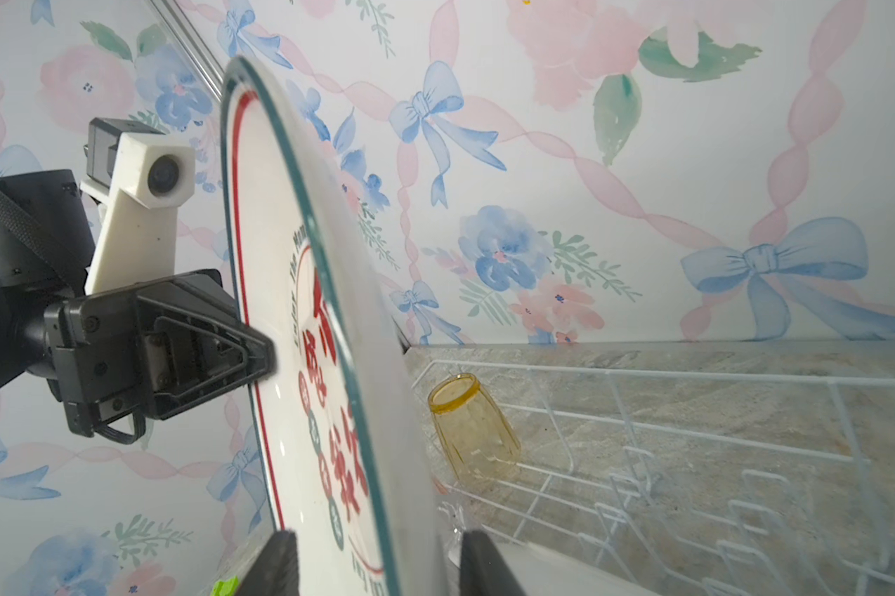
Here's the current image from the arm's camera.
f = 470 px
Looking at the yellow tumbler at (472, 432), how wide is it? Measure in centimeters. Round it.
8 cm
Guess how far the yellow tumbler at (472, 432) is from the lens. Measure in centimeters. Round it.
50 cm
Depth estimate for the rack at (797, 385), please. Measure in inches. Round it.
16 in
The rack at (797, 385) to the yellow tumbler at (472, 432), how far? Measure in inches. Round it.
11 in
